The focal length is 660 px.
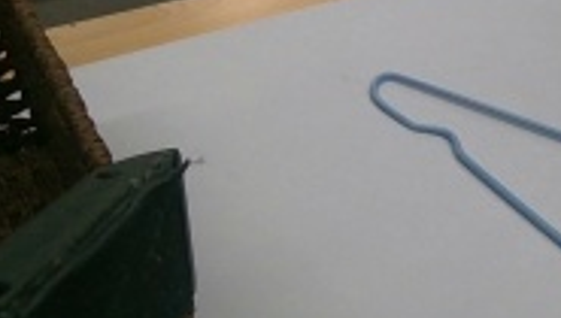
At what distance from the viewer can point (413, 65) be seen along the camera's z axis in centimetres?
43.4

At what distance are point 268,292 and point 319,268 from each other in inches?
1.03

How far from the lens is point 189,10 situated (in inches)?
21.05

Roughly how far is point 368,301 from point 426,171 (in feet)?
0.31

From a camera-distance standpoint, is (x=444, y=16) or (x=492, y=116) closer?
(x=492, y=116)

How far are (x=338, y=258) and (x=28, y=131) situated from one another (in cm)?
18.3

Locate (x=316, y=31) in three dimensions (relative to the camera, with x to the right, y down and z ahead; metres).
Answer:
(0.027, -0.090, 0.470)

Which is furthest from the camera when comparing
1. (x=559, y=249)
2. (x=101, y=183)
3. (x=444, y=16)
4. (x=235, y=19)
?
(x=235, y=19)

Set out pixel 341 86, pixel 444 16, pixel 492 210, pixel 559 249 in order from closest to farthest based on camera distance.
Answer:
pixel 559 249
pixel 492 210
pixel 341 86
pixel 444 16

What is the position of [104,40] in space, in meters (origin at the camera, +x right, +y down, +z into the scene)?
(-0.122, -0.085, 0.502)

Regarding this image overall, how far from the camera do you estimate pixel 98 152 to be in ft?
0.62

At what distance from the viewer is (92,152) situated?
191 mm

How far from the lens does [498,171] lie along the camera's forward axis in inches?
13.79

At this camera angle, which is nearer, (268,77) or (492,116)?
(492,116)

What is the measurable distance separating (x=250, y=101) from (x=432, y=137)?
0.370ft

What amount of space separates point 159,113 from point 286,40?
0.11 metres

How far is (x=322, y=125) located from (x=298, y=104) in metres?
0.03

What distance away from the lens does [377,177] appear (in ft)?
1.16

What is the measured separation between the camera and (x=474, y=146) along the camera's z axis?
0.37 m

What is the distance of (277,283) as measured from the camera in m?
0.30

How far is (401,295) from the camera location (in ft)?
0.96

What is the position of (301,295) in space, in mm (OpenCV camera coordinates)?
(10, 60, 298)

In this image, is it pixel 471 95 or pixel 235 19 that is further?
pixel 235 19
